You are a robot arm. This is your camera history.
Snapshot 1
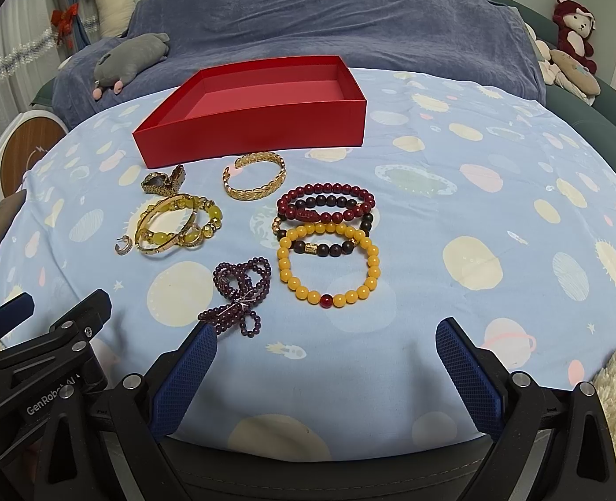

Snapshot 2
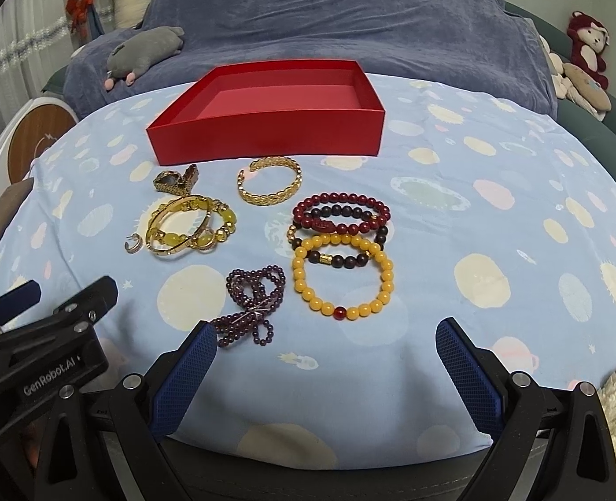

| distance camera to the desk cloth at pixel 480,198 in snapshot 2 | 22 centimetres |
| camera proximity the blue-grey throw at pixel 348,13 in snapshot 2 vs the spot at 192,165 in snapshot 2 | The spot at 192,165 in snapshot 2 |
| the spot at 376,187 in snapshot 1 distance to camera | 21 centimetres |
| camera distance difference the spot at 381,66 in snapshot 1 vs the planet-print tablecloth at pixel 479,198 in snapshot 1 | 57 centimetres |
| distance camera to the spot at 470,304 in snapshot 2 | 15 centimetres |
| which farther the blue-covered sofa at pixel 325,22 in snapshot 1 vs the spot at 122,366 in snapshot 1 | The blue-covered sofa at pixel 325,22 in snapshot 1 |
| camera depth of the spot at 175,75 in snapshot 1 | 80 centimetres |
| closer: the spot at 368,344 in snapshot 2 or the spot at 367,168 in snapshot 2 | The spot at 368,344 in snapshot 2 |
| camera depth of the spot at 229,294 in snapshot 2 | 17 centimetres |
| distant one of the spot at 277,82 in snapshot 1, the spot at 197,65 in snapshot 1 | The spot at 197,65 in snapshot 1 |
